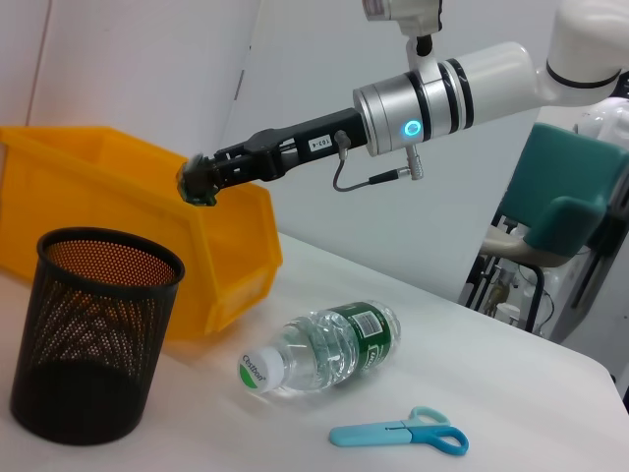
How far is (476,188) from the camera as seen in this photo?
0.82 m

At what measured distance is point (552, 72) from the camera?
462 mm

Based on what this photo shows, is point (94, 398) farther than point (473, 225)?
No

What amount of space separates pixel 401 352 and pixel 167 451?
1.005ft

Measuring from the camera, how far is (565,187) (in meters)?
1.67

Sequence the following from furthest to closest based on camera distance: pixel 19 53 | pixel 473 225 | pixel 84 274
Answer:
1. pixel 473 225
2. pixel 19 53
3. pixel 84 274

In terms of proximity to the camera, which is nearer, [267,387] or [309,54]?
[267,387]

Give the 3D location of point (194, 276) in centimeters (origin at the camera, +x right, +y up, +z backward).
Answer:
(-8.6, -2.9, -45.2)

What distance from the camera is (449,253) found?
843mm

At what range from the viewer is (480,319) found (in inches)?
31.36

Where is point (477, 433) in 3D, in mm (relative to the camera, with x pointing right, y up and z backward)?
(142, -163, -506)

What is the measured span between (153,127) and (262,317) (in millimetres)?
267

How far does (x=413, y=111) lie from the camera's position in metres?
0.46

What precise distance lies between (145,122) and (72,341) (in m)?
0.39

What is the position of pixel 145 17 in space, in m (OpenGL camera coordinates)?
(-0.160, 0.219, -0.598)

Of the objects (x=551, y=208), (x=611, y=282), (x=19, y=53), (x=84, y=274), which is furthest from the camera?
(x=611, y=282)

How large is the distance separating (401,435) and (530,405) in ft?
0.67

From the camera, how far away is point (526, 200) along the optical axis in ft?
5.72

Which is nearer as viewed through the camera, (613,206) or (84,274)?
(84,274)

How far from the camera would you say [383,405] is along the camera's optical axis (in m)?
0.50

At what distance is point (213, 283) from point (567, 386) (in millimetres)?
439

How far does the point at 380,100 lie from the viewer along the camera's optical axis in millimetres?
464

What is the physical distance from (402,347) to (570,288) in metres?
1.50
